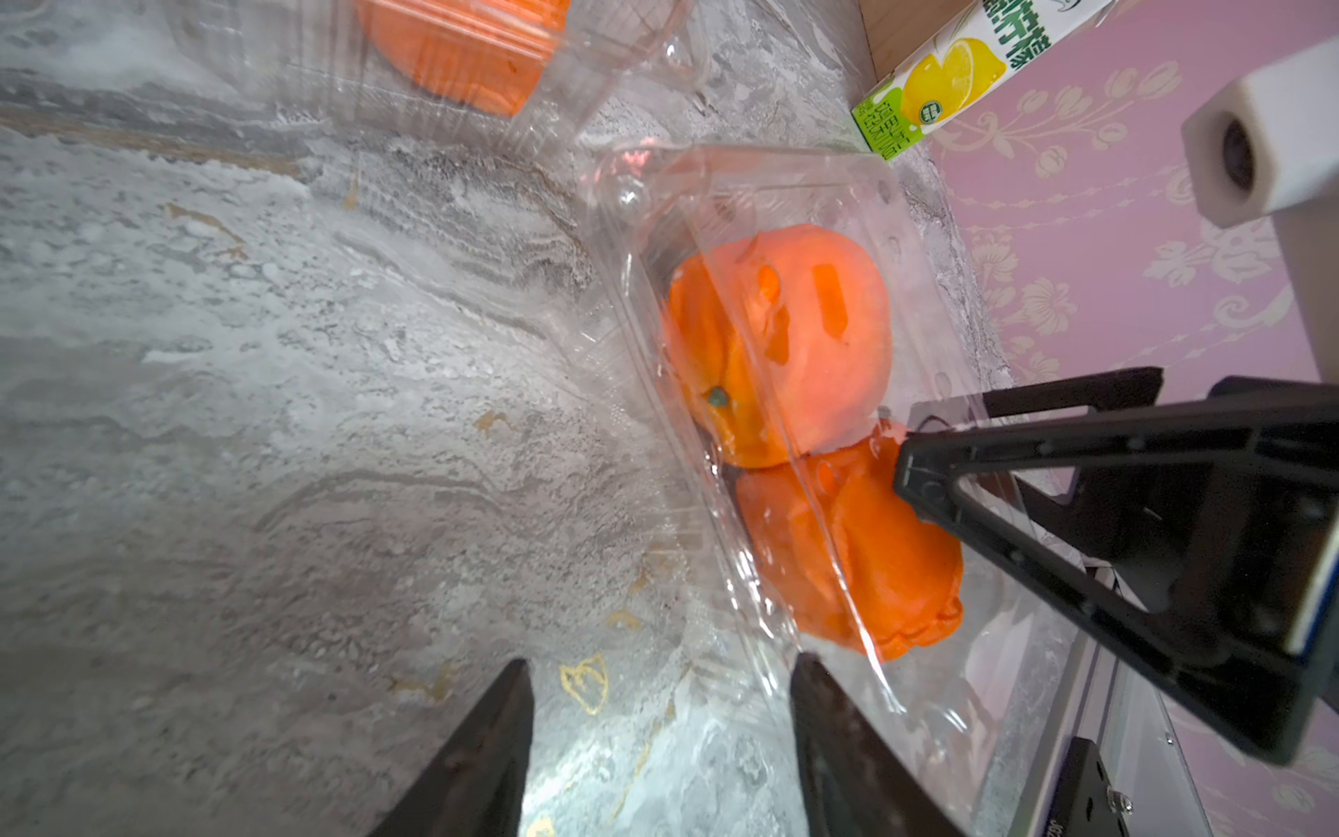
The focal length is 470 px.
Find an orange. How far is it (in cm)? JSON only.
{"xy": [783, 294], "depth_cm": 13.8}
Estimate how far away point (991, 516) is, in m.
0.118
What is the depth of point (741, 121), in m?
0.253
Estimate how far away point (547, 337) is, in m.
0.153
